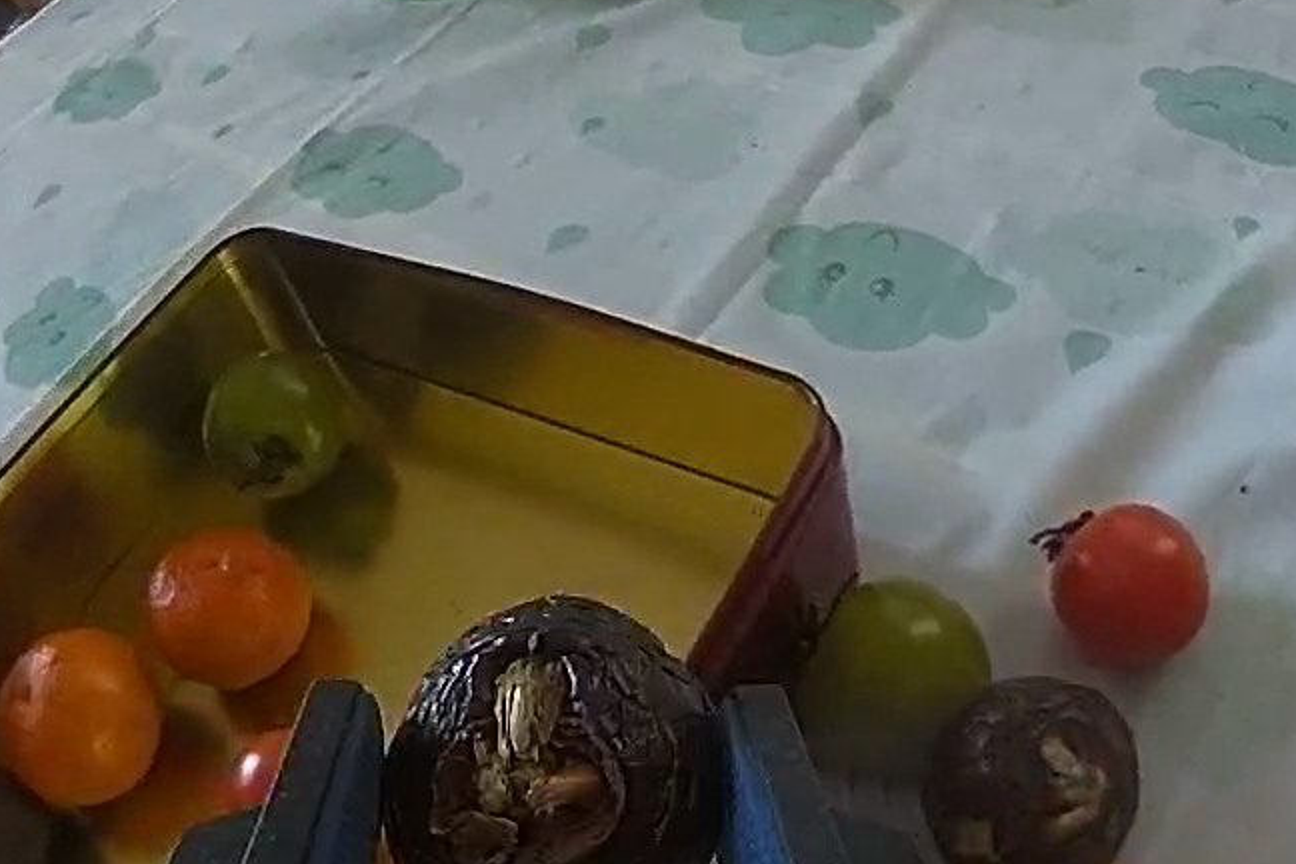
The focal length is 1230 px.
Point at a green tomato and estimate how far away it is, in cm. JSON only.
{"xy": [273, 419], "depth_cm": 29.1}
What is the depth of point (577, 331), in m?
0.258
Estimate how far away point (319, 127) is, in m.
0.435
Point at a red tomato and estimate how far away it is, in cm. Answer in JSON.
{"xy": [1129, 581], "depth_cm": 20.7}
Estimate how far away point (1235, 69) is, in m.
0.322
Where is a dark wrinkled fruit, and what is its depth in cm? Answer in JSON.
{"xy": [551, 789], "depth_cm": 10.8}
